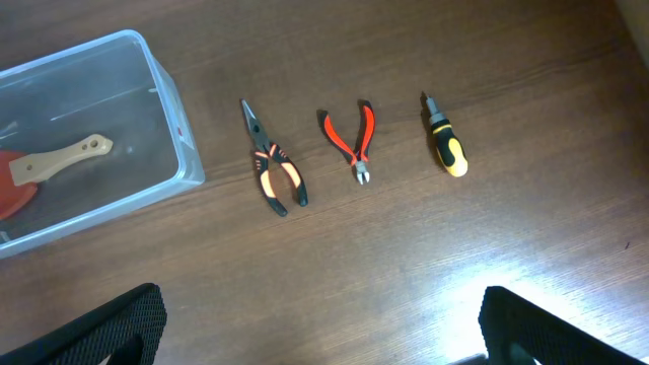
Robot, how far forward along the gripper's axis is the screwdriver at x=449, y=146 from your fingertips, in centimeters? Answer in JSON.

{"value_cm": 33.4}

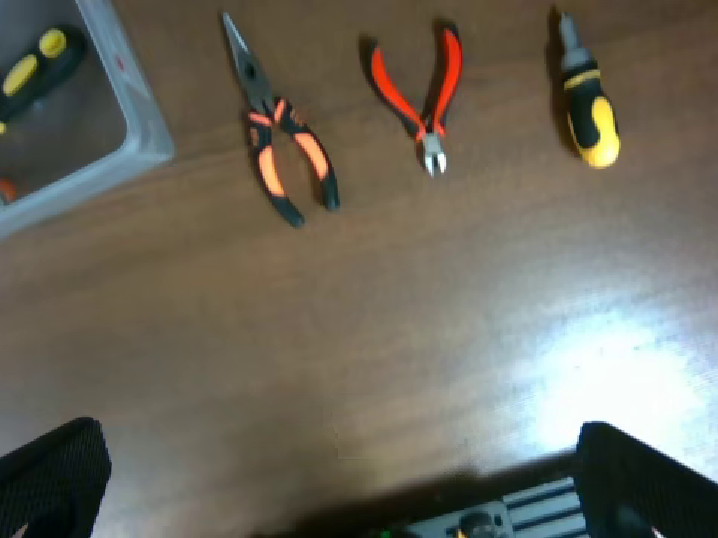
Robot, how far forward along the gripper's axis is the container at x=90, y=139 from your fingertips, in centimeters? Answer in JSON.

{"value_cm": 31.9}

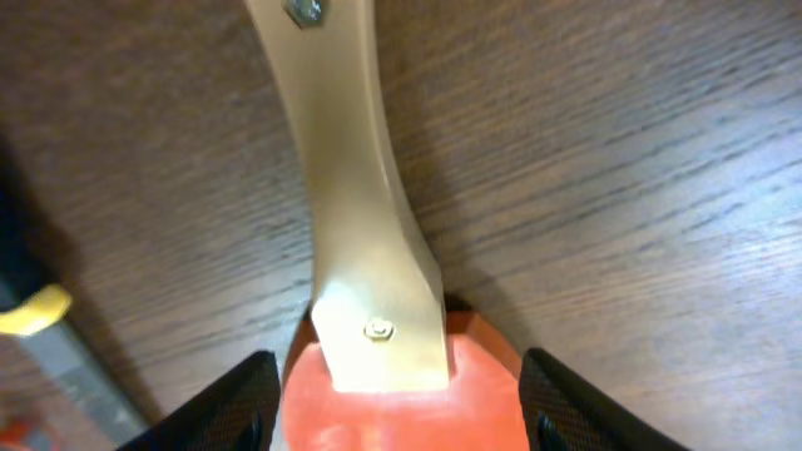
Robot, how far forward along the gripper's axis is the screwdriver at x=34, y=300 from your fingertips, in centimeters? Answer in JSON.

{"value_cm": 2.4}

